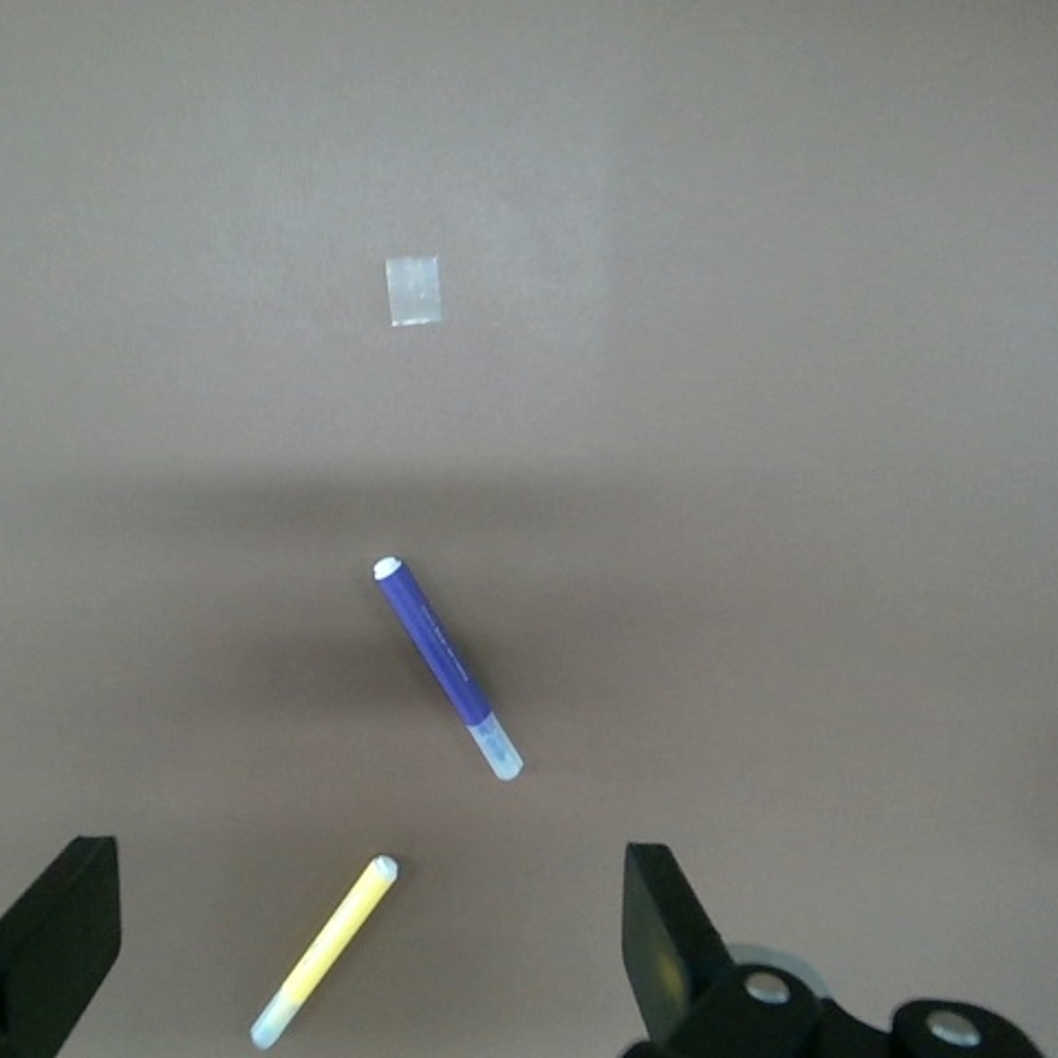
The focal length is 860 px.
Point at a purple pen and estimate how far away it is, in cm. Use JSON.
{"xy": [400, 585], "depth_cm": 42.5}
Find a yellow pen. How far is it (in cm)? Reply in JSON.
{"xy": [364, 893], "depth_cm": 45.6}
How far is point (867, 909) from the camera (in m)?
0.48
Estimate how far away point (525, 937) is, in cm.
47.8
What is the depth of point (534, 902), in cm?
47.3
